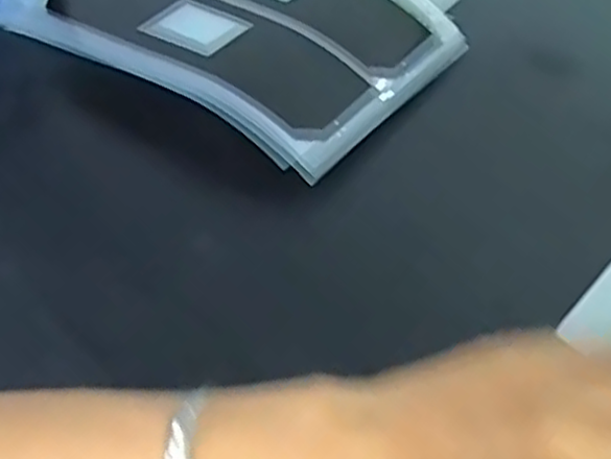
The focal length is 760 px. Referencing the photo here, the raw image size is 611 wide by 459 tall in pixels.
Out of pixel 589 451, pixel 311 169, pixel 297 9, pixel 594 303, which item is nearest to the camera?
pixel 589 451

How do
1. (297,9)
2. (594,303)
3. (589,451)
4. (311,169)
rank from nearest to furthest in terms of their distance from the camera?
1. (589,451)
2. (594,303)
3. (311,169)
4. (297,9)

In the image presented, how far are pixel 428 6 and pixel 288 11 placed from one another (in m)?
0.11

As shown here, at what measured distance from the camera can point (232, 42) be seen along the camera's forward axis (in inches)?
20.90

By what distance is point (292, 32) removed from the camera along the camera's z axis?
54.7 centimetres

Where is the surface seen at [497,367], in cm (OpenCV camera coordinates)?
(7.3, 5.2, 29.2)

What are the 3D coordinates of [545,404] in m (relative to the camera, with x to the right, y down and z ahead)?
(0.086, 0.063, 0.279)

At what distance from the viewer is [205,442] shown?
0.963 ft

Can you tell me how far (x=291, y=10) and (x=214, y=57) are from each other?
0.270 feet

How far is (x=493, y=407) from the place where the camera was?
280mm

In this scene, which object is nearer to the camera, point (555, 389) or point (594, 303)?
point (555, 389)

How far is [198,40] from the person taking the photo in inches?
20.69

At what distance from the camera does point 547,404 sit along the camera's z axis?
0.913ft

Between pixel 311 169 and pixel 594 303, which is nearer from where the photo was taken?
pixel 594 303

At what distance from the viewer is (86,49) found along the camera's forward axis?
22.64 inches

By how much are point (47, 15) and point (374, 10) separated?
25.3 centimetres

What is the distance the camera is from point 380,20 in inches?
22.84

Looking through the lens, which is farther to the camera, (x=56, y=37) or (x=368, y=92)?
(x=56, y=37)

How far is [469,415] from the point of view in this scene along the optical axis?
0.918 ft

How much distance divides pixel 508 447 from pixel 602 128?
16.49 inches

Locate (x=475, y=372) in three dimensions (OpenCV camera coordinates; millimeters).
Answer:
(65, 54, 293)

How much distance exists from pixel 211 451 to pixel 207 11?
0.36m

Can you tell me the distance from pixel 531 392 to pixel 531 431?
1.5 centimetres
